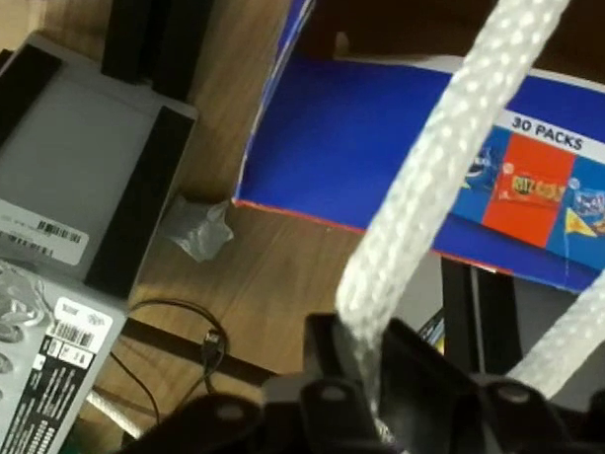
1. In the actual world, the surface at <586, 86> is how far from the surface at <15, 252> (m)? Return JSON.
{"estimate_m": 0.290}
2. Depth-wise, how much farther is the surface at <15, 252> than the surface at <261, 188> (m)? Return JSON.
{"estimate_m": 0.085}
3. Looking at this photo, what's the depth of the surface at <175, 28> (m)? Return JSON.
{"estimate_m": 0.489}
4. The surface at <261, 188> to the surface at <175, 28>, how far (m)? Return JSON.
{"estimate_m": 0.237}
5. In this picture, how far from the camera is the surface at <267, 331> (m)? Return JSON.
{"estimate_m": 0.712}
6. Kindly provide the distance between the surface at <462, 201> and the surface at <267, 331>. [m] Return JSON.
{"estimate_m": 0.440}
